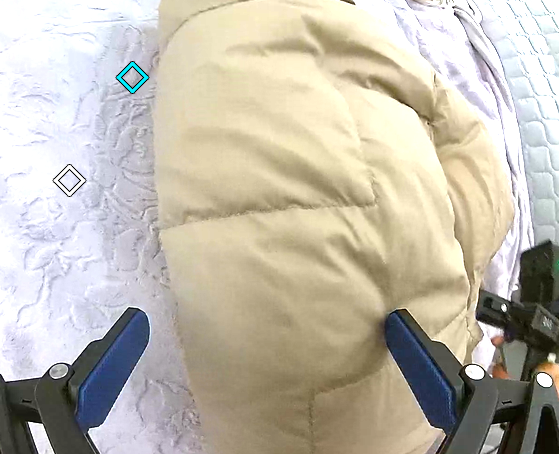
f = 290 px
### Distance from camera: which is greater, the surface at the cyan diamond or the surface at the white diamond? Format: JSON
{"estimate": "surface at the cyan diamond"}

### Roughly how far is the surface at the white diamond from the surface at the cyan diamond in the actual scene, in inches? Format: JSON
{"estimate_in": 3.5}

